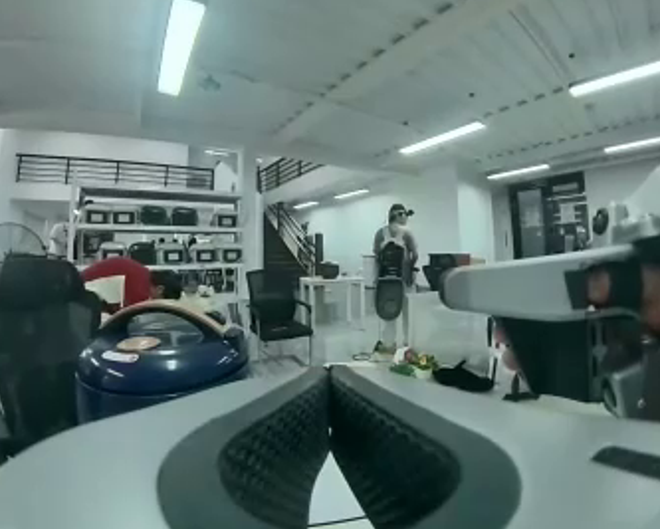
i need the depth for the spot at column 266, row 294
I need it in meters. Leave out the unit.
2.95
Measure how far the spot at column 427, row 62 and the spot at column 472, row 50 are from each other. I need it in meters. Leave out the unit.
0.43
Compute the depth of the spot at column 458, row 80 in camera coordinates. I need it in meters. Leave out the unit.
2.61
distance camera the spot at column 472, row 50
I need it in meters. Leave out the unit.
2.09
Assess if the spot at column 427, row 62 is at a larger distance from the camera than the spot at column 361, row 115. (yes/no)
No
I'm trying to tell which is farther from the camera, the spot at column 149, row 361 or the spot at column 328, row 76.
spot at column 328, row 76
